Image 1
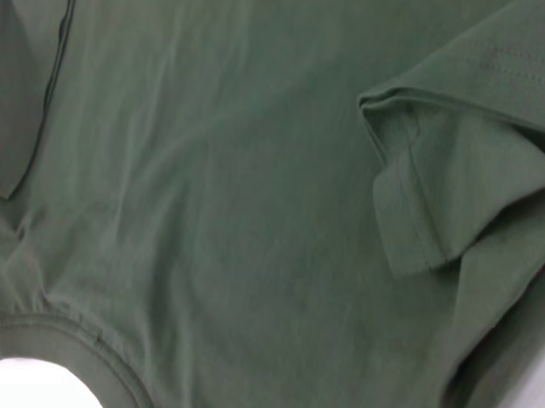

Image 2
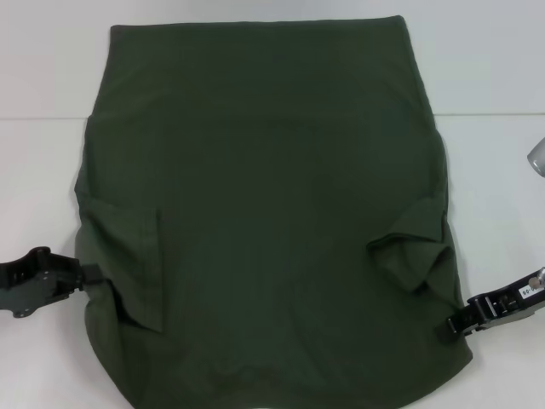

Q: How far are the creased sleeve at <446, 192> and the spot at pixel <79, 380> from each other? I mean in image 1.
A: ~23.4 centimetres
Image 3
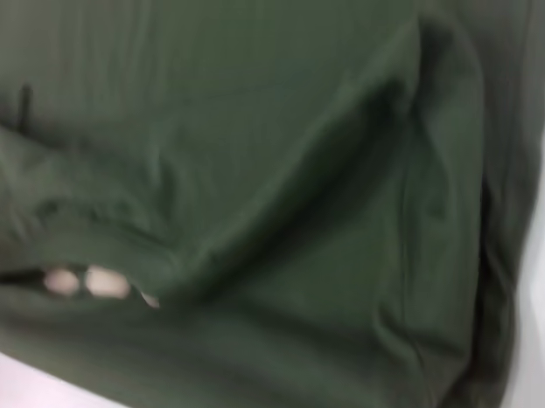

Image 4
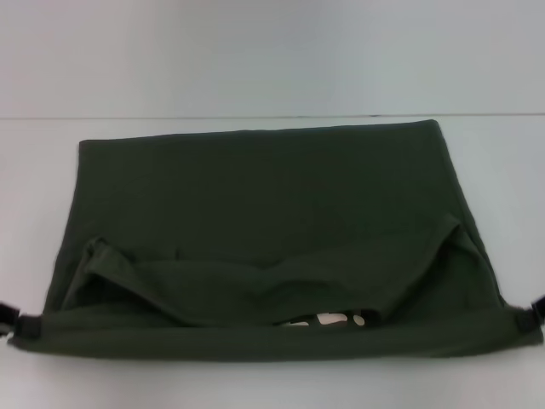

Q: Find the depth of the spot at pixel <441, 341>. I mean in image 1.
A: ~20.5 centimetres
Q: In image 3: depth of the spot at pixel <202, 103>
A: ~34.6 centimetres
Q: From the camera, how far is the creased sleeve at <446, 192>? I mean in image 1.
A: ~20.5 centimetres
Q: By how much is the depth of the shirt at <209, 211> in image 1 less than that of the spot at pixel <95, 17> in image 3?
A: 12.5 centimetres
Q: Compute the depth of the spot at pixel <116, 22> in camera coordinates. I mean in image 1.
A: ~34.8 centimetres
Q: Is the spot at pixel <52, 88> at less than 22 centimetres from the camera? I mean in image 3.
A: no
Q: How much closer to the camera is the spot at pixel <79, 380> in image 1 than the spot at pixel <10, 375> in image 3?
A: 8.7 centimetres
